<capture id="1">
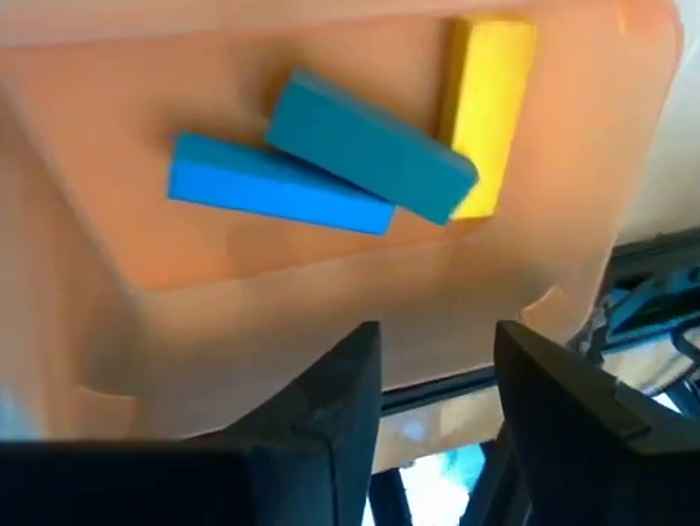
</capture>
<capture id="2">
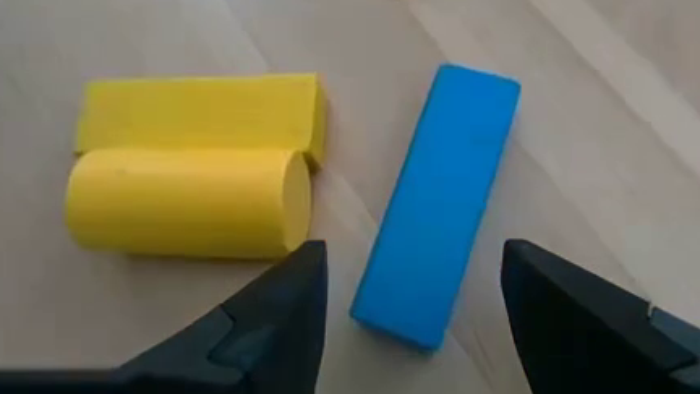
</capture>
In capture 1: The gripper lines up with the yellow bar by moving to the right.
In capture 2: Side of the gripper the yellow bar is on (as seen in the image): left
